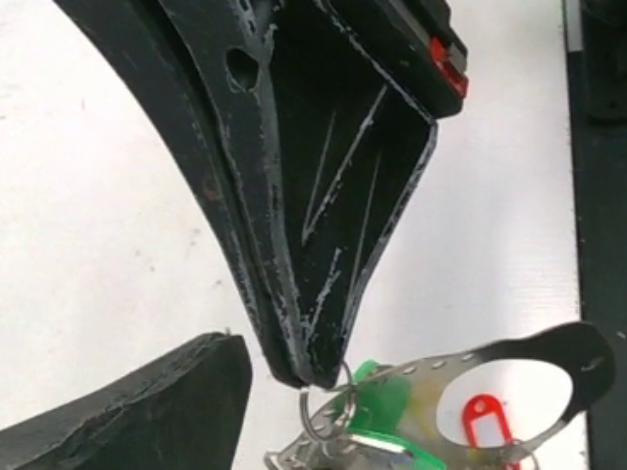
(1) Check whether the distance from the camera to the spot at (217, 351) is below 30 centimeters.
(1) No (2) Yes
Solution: 2
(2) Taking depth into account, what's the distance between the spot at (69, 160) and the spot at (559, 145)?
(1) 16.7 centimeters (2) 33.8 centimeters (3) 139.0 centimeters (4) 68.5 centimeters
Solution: 2
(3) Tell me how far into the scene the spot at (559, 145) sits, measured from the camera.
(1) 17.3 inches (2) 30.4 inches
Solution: 1
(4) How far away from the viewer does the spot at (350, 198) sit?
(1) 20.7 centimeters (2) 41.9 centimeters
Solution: 1
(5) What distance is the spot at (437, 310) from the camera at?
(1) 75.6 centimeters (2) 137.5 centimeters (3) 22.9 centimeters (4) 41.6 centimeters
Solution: 4
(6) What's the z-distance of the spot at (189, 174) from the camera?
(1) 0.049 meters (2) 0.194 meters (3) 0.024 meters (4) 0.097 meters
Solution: 2
